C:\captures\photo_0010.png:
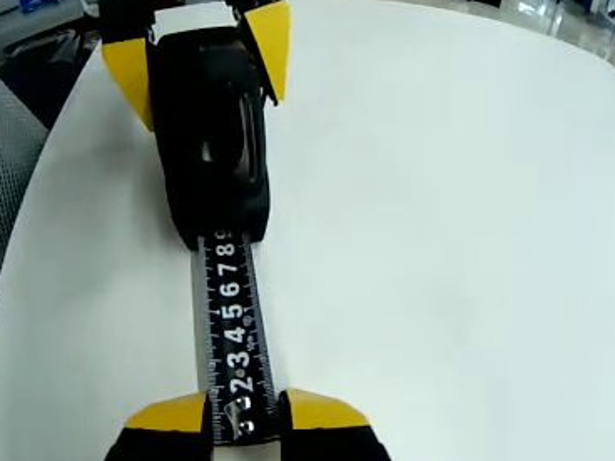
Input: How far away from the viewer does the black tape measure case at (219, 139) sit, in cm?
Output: 12.8 centimetres
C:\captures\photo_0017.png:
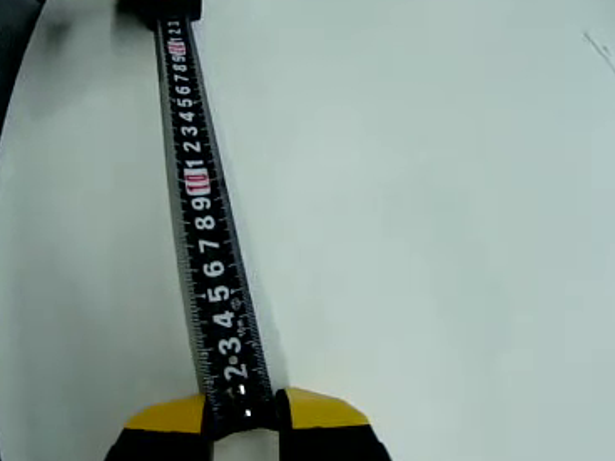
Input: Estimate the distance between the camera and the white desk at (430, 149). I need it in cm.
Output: 17.8 centimetres
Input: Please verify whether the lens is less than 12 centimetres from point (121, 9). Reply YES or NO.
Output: NO
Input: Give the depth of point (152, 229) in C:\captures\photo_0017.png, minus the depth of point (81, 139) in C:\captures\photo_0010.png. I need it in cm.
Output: -6.1 centimetres
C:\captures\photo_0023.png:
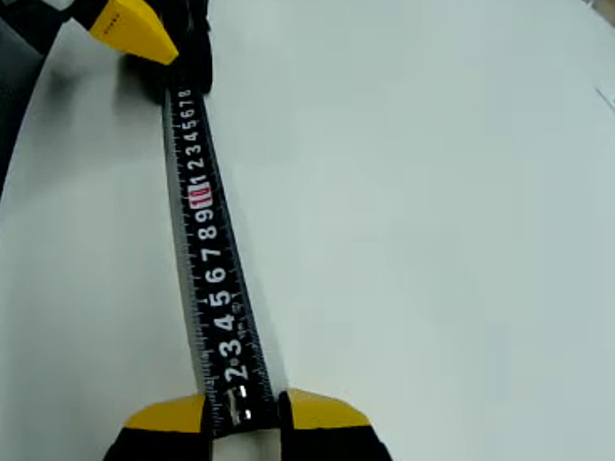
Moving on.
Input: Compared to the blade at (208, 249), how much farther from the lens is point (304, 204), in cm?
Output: 3.2 centimetres
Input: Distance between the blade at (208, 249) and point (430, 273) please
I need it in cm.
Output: 10.2 centimetres
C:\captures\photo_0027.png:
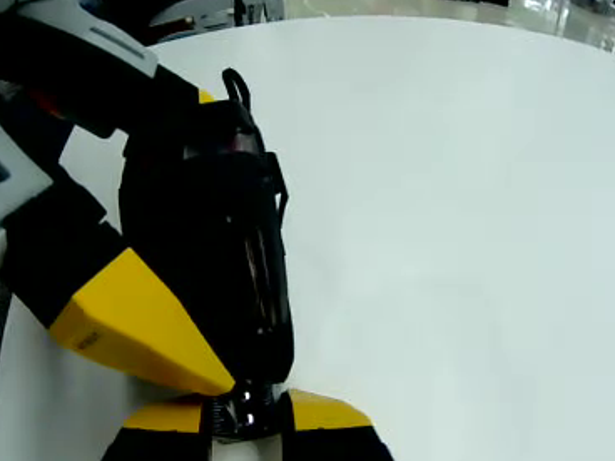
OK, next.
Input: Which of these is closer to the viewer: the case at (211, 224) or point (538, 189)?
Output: the case at (211, 224)
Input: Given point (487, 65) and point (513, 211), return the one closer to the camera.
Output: point (513, 211)
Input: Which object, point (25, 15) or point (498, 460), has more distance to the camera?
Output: point (498, 460)
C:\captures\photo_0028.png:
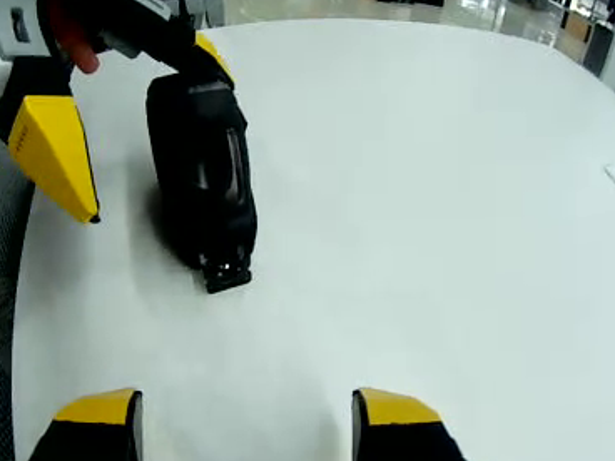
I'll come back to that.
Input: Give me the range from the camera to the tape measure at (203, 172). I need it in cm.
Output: 15.2 centimetres
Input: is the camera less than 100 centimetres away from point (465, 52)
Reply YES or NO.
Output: YES
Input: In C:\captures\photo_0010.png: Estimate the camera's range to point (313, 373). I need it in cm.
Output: 13.4 centimetres
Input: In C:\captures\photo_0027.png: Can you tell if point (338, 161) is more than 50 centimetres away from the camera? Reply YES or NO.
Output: NO
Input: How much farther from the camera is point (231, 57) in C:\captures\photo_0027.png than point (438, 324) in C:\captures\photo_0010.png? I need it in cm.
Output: 17.4 centimetres
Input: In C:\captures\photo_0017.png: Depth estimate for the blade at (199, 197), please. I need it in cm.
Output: 14.1 centimetres
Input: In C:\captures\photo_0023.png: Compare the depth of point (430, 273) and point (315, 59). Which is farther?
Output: point (315, 59)
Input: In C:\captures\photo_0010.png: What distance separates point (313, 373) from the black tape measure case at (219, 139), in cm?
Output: 9.9 centimetres
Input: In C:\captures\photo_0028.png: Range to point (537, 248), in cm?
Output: 22.1 centimetres
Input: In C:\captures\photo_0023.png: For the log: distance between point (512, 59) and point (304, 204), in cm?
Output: 28.6 centimetres
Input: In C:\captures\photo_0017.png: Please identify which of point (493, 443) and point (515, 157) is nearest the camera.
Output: point (493, 443)
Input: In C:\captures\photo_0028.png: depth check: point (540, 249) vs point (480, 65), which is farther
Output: point (480, 65)
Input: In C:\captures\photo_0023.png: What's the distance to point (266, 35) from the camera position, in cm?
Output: 25.1 centimetres
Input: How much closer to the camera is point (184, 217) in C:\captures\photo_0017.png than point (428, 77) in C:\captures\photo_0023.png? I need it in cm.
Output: 10.6 centimetres
